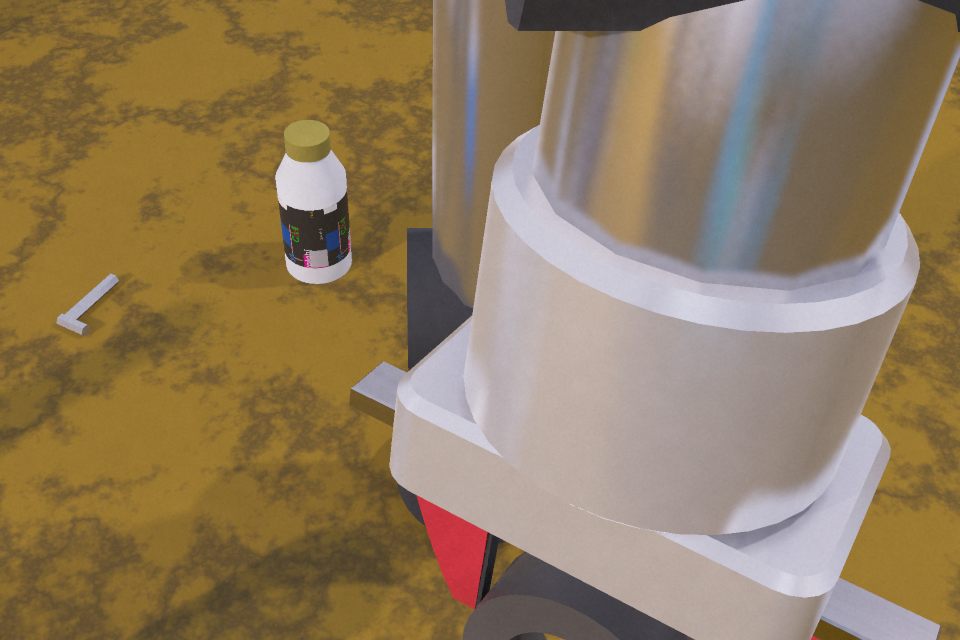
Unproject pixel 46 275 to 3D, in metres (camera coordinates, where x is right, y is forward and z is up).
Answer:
(-0.309, 0.793, 0.032)

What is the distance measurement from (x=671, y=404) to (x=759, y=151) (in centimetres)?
4.1

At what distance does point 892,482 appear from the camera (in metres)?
0.686

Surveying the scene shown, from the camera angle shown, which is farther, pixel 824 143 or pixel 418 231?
pixel 418 231

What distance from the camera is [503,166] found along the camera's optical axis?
7.48 inches

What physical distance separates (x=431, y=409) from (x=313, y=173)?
0.547 meters

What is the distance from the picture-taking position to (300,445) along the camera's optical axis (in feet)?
2.270

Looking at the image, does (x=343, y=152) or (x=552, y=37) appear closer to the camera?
(x=552, y=37)

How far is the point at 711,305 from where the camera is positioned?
0.530 ft

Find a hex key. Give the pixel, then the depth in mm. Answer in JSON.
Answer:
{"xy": [85, 306], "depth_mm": 764}

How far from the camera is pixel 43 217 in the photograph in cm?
83.8

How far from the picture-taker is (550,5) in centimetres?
14.2

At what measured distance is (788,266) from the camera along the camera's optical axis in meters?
0.163

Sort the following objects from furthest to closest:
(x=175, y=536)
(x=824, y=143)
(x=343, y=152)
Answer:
(x=343, y=152) > (x=175, y=536) > (x=824, y=143)

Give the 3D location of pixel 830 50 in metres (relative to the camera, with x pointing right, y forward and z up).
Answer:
(0.045, 0.144, 0.035)

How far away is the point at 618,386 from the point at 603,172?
3.3 cm

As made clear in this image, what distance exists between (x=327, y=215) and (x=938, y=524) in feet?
1.423

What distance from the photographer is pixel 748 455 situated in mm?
176
